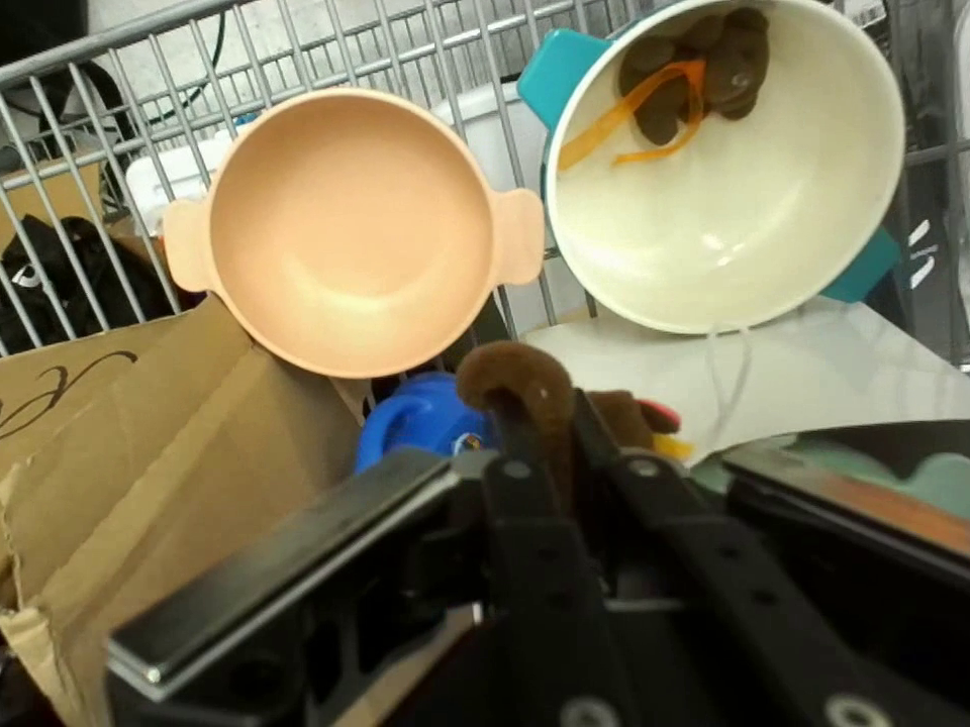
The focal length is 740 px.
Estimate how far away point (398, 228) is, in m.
0.330
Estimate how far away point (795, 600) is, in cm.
8.8
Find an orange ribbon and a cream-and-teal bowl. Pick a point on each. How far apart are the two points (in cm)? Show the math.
Orange ribbon: at (613, 123), depth ~ 29.7 cm
Cream-and-teal bowl: at (730, 222), depth ~ 31.8 cm
Gap across the image ~ 6.6 cm
Depth gap = 31.8 - 29.7 = 2.1 cm
Total distance = sqrt(gap across the image**2 + depth gap**2) = sqrt(6.6**2 + 2.1**2) = 6.9 cm
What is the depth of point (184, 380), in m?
0.271
